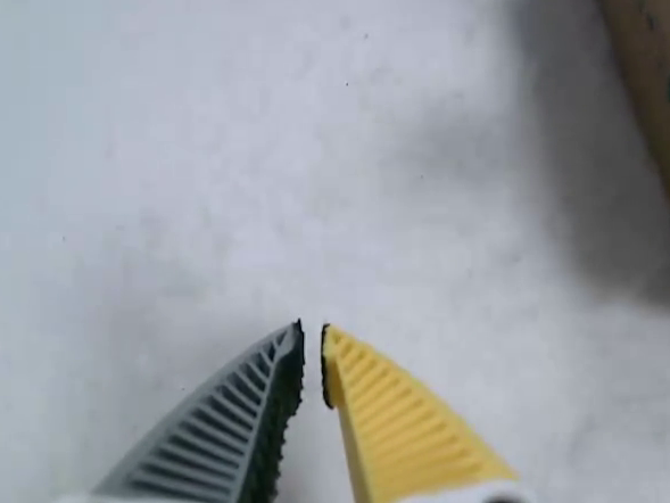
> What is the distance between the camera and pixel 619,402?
13.9 centimetres
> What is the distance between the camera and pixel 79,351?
19.8 centimetres
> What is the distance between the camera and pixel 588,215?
15.7 centimetres
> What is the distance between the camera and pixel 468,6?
19.5 centimetres
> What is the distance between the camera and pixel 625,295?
14.6 centimetres
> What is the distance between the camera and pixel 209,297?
18.8 centimetres
